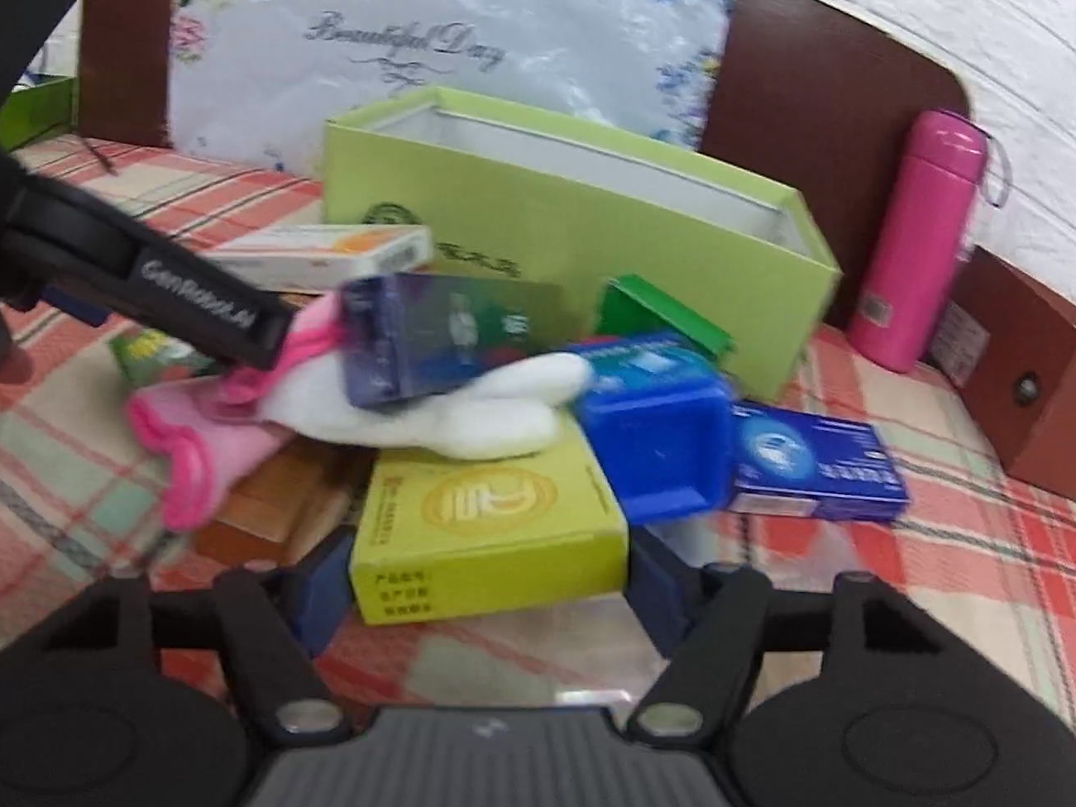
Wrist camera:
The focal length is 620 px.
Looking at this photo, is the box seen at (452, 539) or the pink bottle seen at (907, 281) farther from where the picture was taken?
The pink bottle.

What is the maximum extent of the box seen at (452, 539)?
5.7 cm.

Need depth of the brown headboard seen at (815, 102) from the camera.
37.8 cm.

